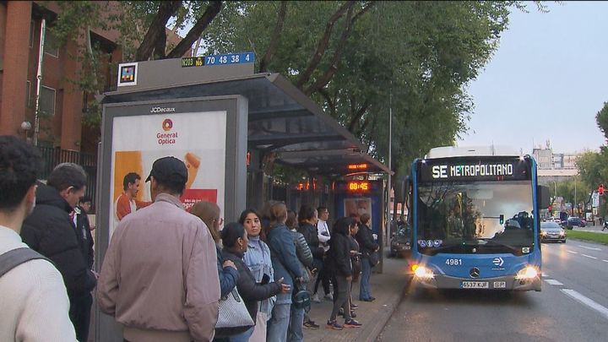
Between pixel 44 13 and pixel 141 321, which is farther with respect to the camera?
pixel 44 13

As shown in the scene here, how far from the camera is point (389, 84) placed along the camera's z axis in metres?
14.8

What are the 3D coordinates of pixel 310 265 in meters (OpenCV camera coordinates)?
(0.08, 1.14, 6.30)

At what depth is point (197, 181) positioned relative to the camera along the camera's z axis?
5.37 m

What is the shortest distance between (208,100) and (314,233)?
11.4 feet

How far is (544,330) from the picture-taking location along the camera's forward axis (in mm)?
8406

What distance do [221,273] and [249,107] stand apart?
326 centimetres

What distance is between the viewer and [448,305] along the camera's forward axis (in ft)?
35.6

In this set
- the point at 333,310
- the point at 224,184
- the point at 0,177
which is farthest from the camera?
the point at 333,310

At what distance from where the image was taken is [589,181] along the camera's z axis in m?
75.7

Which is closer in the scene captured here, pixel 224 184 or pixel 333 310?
pixel 224 184

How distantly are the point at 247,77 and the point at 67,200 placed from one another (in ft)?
6.69

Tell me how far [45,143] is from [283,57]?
8.39 meters

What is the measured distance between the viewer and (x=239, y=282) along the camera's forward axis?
4.07m

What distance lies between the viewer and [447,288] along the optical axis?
10.6m

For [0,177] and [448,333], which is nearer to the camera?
[0,177]

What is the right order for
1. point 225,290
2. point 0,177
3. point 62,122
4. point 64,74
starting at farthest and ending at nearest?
point 62,122 → point 64,74 → point 225,290 → point 0,177

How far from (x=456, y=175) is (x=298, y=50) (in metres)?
5.58

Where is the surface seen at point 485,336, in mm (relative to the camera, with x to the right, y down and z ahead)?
(2764, 2514, 7965)

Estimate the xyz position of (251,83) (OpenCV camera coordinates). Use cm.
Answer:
(-53, -88, 524)

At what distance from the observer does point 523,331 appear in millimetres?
8312

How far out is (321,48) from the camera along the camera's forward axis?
1097cm

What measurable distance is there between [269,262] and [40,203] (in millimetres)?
2062
